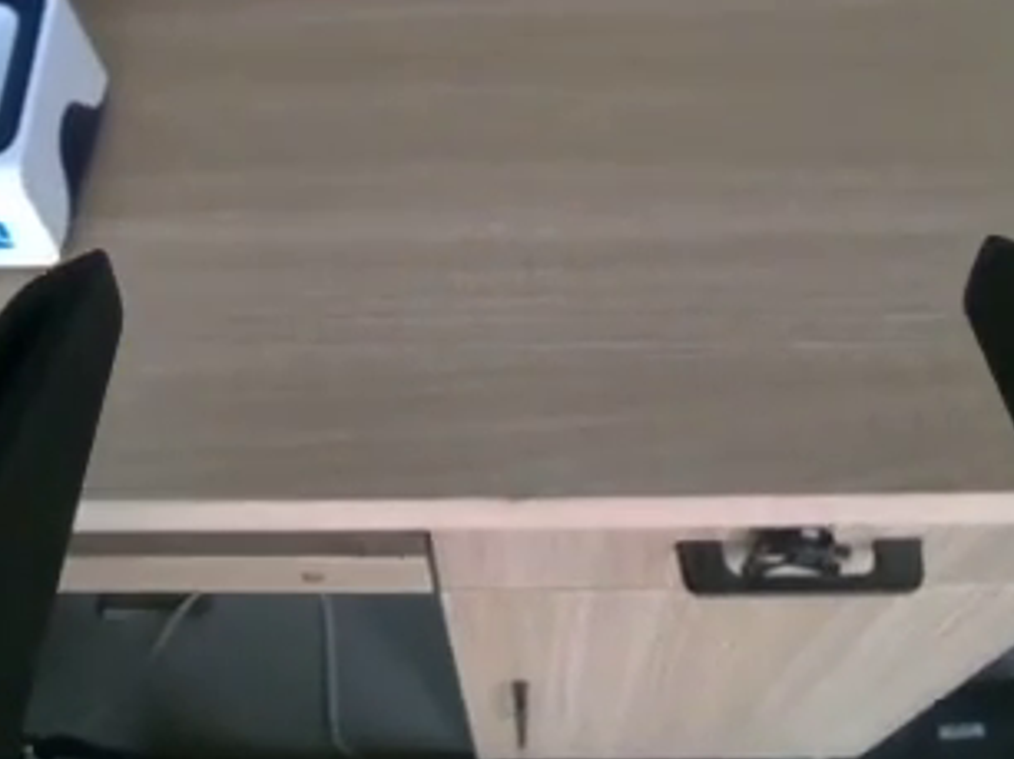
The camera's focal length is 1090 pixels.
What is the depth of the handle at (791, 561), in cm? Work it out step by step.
True span: about 10.8 cm
Edge pixels: (680, 561), (922, 561)
Apparent span = 922 - 680 = 242 px
Distance = focal length * true span / apparent span = 1090 * 10.8 / 242 = 48.6 cm
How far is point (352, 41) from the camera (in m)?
0.533
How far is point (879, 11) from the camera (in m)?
0.533
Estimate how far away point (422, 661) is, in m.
1.083
